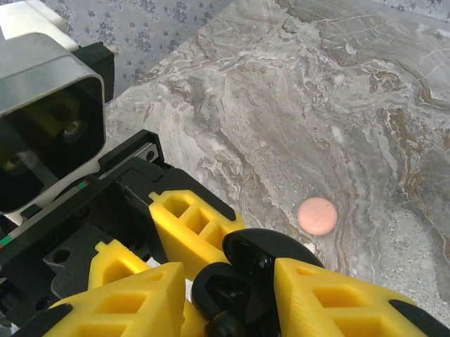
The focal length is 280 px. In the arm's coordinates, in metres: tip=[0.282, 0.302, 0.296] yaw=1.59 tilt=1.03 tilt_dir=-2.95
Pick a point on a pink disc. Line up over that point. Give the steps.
Pink disc: pixel (317, 215)
Going straight down, the gripper lands at: (229, 272)
Gap right in the picture: about 0.043 m
Gap up in the picture: about 0.111 m
Picture right, in the arm's axes = (cos(yaw), sin(yaw)) = (cos(1.59), sin(1.59)) = (-0.019, 1.000)
Picture up, in the arm's axes = (-sin(yaw), cos(yaw)) = (-1.000, -0.019)
Move = gap right * picture right + gap up * picture up = 0.043 * (-0.019, 1.000) + 0.111 * (-1.000, -0.019) = (-0.112, 0.041) m
Goal = tip + move = (0.282, 0.302) + (-0.112, 0.041) = (0.170, 0.343) m
Length of the move = sqrt((-0.112)^2 + 0.041^2) = 0.119 m
Already lined up (within 0.02 m)? 0.119 >= 0.02, so no
